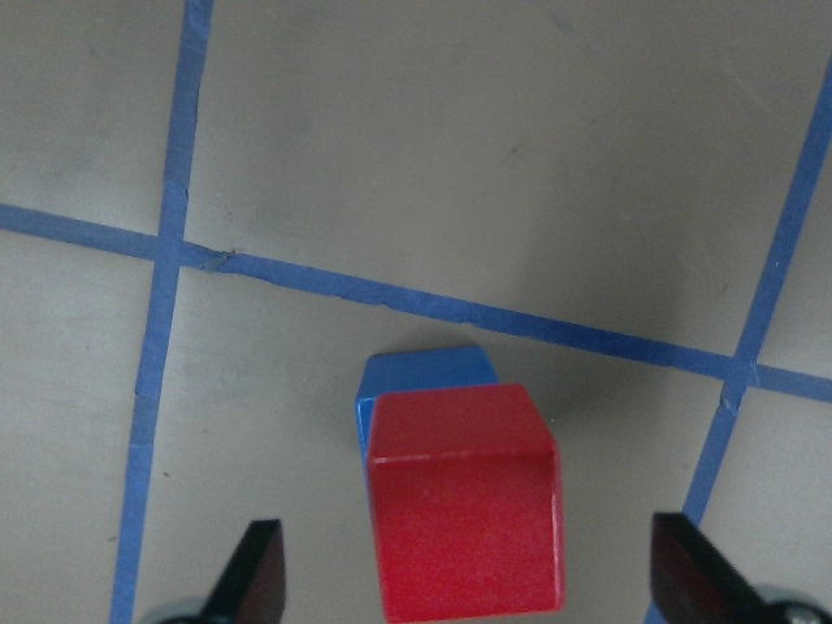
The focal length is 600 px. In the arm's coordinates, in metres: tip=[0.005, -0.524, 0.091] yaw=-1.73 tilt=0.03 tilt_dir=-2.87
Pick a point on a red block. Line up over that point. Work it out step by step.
Red block: at (463, 462)
Where the gripper would land: (463, 529)
Gap right in the picture: about 0.000 m
Gap up in the picture: about 0.021 m
Picture right, in the arm's axes = (cos(yaw), sin(yaw)) = (cos(-1.73), sin(-1.73)) = (-0.159, -0.987)
Picture up, in the arm's axes = (-sin(yaw), cos(yaw)) = (0.987, -0.159)
Move = gap right * picture right + gap up * picture up = 0.000 * (-0.159, -0.987) + 0.021 * (0.987, -0.159) = (0.021, -0.003) m
New position = tip + move = (0.005, -0.524) + (0.021, -0.003) = (0.026, -0.527) m
Length of the move = sqrt(0.021^2 + (-0.003)^2) = 0.021 m
Lined up to begin with (within 0.02 m)? 0.021 >= 0.02, so no
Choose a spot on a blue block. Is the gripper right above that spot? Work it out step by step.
Blue block: at (458, 367)
Where the gripper would land: (463, 529)
Gap right in the picture: about 0.003 m
Gap up in the picture: about 0.029 m
Picture right, in the arm's axes = (cos(yaw), sin(yaw)) = (cos(-1.73), sin(-1.73)) = (-0.159, -0.987)
Picture up, in the arm's axes = (-sin(yaw), cos(yaw)) = (0.987, -0.159)
Move = gap right * picture right + gap up * picture up = 0.003 * (-0.159, -0.987) + 0.029 * (0.987, -0.159) = (0.028, -0.008) m
New position = tip + move = (0.005, -0.524) + (0.028, -0.008) = (0.033, -0.532) m
Length of the move = sqrt(0.028^2 + (-0.008)^2) = 0.029 m
Lined up (within 0.02 m)? 0.029 >= 0.02, so no
